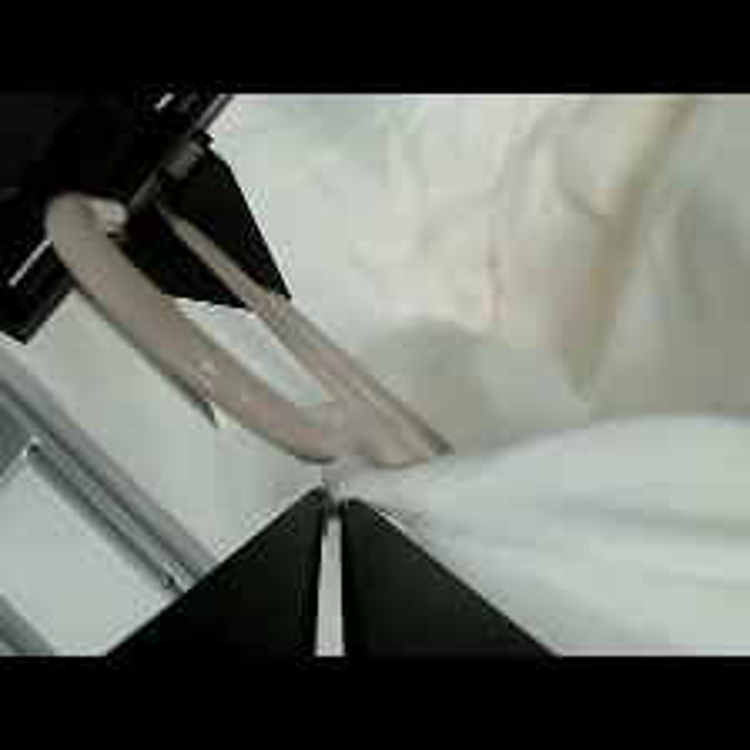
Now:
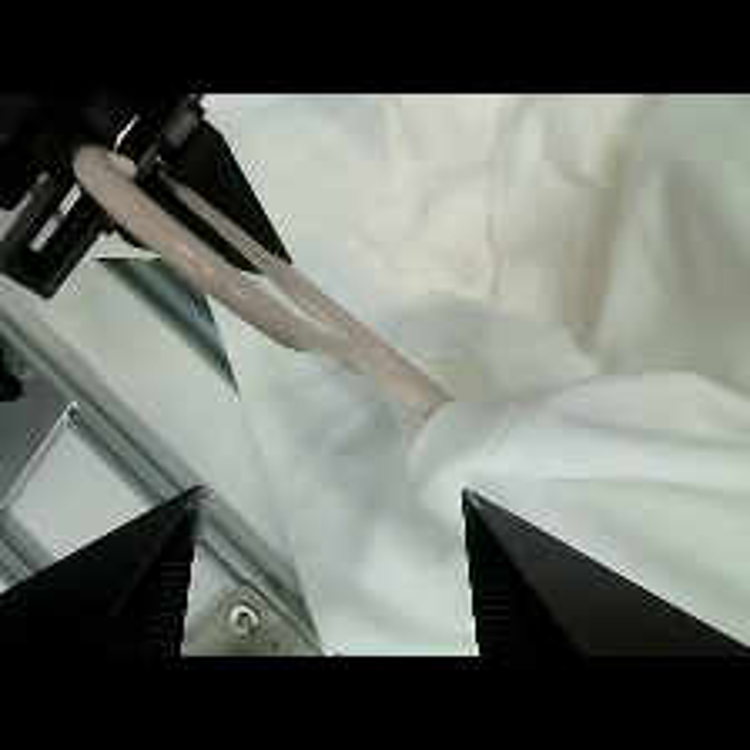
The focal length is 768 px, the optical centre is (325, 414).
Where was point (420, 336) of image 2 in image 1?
[416, 370]
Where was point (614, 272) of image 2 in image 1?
[622, 312]
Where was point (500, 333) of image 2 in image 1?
[501, 370]
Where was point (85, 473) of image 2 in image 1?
[43, 506]
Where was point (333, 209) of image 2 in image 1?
[326, 233]
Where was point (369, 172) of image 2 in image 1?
[367, 196]
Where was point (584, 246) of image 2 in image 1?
[592, 283]
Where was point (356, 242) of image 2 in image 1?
[350, 270]
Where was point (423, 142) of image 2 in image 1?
[425, 167]
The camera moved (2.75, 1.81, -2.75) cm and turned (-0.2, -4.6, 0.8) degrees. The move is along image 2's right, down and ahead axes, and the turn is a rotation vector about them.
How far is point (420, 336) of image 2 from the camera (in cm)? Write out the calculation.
Same point in image 1: (416, 370)
Lens distortion: small
Corrected for the turn = (416, 370) rotated by (0.2, 4.6, -0.8) degrees = (479, 365)
Parallax in x = 479 − 420 = 59 px
Pixels from centre = 479 − 325 = 154 px
Depth = (focal length × move right − pixels from centre × move ahead) / parallax = (768 × 2.75 − 154 × (-2.75)) / 59 = (2112 − (-423.5)) / 59 = 2535.5 / 59 = 43.0 cm
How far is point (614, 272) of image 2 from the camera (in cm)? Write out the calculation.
Same point in image 1: (622, 312)
Lens distortion: small
Corrected for the turn = (622, 312) rotated by (0.2, 4.6, -0.8) degrees = (694, 301)
Parallax in x = 694 − 614 = 80 px
Pixels from centre = 694 − 325 = 369 px
Depth = (focal length × move right − pixels from centre × move ahead) / parallax = (768 × 2.75 − 369 × (-2.75)) / 80 = (2112 − (-1014.75)) / 80 = 3126.75 / 80 = 39.1 cm
